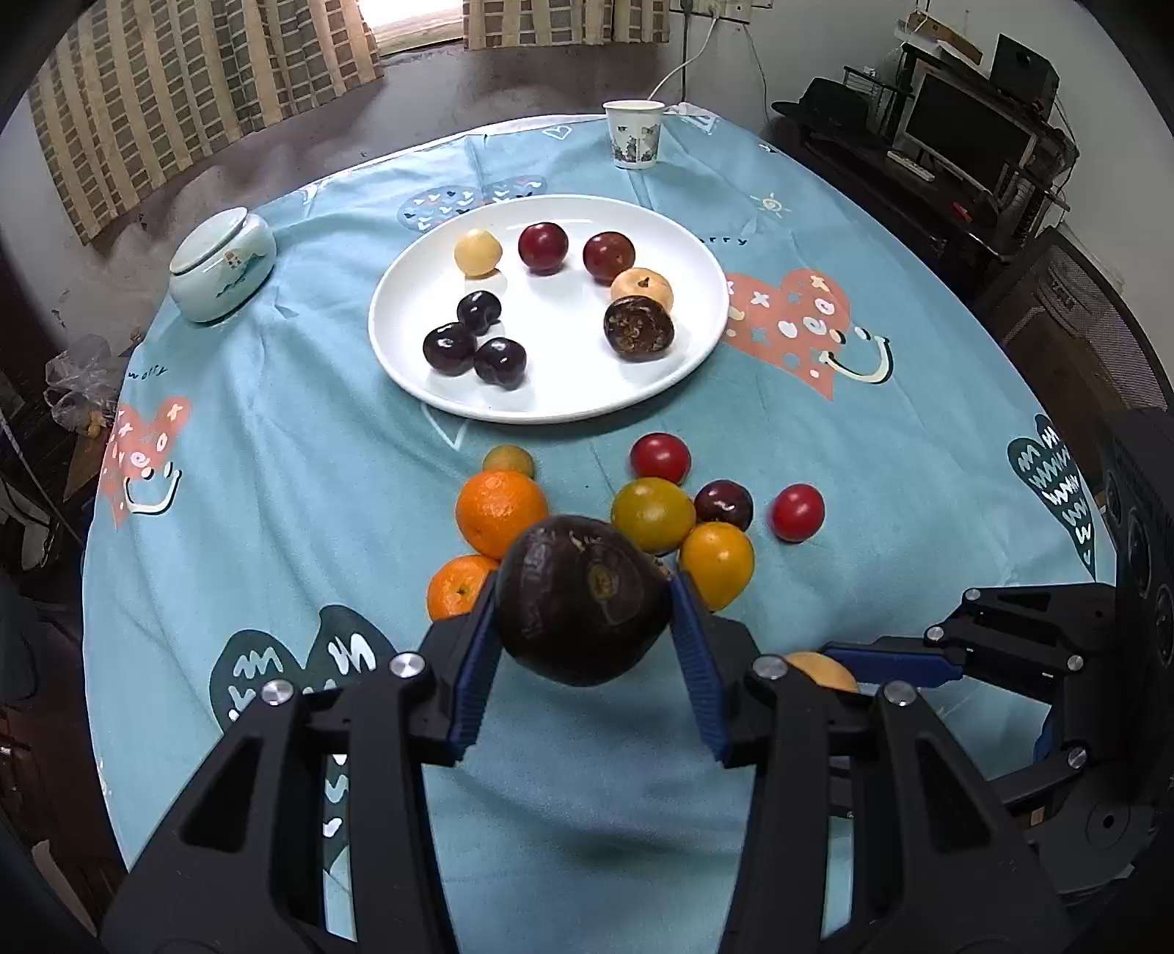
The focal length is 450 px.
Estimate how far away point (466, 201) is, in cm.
41.7
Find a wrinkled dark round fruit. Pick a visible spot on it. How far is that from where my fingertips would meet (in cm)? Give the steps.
Where the fingertips would meet: at (586, 583), depth ≈ 13.1 cm
Wrinkled dark round fruit: at (584, 599), depth ≈ 10.0 cm
Ahead = object depth - fingertip depth = 10.0 - 13.1 = -3.1 cm
Right of the fingertips ≈ 0.0 cm
Down from the fingertips ≈ -0.4 cm
Straight-line distance = sqrt(ahead^2 + right^2 + down^2) = sqrt((-3.1)^2 + 0.0^2 + (-0.4)^2) = 3.1 cm
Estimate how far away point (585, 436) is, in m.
0.263
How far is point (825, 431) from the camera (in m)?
0.269
